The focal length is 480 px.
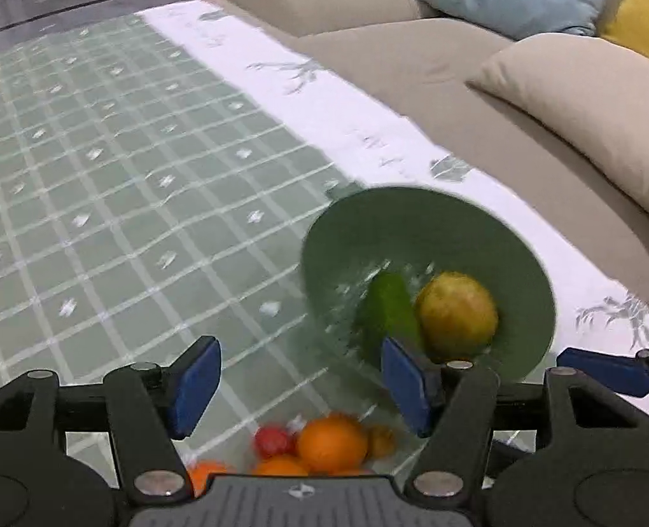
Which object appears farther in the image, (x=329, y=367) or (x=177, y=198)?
(x=177, y=198)

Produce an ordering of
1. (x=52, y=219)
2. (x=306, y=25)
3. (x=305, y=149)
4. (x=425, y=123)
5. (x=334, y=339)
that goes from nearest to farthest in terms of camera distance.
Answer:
(x=334, y=339), (x=52, y=219), (x=305, y=149), (x=425, y=123), (x=306, y=25)

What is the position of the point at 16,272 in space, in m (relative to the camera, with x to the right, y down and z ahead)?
(-0.281, 0.012, 0.371)

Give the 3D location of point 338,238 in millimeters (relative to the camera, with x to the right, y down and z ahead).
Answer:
(11, -20, 380)

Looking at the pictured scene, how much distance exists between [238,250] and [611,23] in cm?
93.9

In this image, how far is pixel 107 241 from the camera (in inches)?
16.12

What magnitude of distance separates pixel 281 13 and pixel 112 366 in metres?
0.747

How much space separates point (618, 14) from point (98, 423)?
3.688 ft

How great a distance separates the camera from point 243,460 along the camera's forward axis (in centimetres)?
30.2

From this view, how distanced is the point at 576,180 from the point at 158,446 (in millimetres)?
639

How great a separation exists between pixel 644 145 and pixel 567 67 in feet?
0.600

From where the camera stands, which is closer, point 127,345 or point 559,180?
point 127,345

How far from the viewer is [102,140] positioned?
508 millimetres

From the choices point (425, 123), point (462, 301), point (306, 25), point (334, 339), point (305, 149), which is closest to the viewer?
point (334, 339)

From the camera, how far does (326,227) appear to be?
0.364 meters

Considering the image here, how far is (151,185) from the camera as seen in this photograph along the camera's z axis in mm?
466

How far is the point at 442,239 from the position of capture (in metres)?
0.411

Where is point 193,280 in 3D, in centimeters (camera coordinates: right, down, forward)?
(-11.2, 1.5, 39.6)

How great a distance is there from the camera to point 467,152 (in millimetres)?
581

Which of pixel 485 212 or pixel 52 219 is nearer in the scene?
pixel 485 212

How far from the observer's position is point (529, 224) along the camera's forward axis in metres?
0.506

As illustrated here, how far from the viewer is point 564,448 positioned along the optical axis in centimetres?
6.6

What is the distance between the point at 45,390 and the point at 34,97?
646 mm
